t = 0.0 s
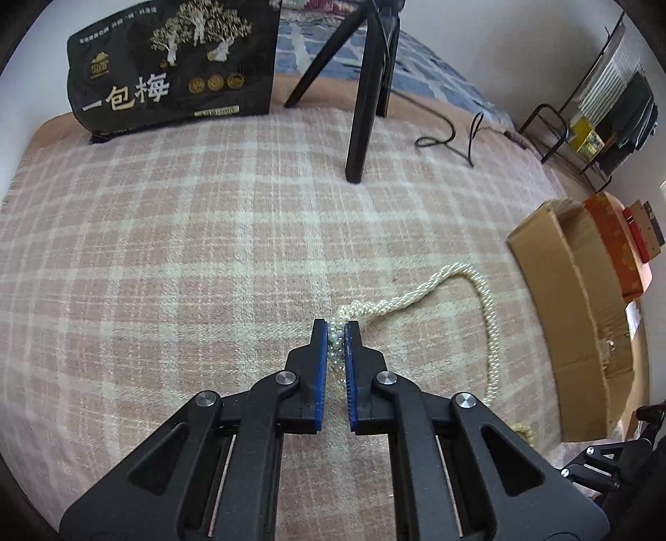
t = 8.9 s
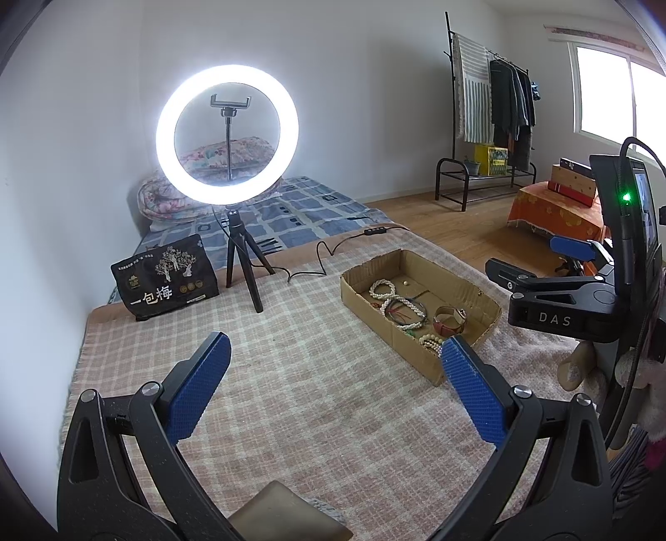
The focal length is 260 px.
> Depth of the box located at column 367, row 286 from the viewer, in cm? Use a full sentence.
The camera is separated from the box located at column 367, row 286 by 51.8 centimeters.
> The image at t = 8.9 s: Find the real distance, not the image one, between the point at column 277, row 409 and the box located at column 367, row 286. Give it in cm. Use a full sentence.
The estimated distance from the box located at column 367, row 286 to the point at column 277, row 409 is 30.0 centimeters.
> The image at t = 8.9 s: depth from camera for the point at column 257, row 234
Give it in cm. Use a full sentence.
The depth of the point at column 257, row 234 is 88.3 centimeters.
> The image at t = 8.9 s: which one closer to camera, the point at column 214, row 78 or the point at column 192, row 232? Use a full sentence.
The nearer to the camera, of the point at column 214, row 78 and the point at column 192, row 232, is the point at column 214, row 78.
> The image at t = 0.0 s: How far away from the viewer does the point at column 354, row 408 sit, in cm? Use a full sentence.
The estimated depth of the point at column 354, row 408 from the camera is 6.9 centimeters.
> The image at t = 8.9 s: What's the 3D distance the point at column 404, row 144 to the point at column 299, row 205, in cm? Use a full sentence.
The distance separating the point at column 404, row 144 and the point at column 299, row 205 is roughly 136.7 centimeters.
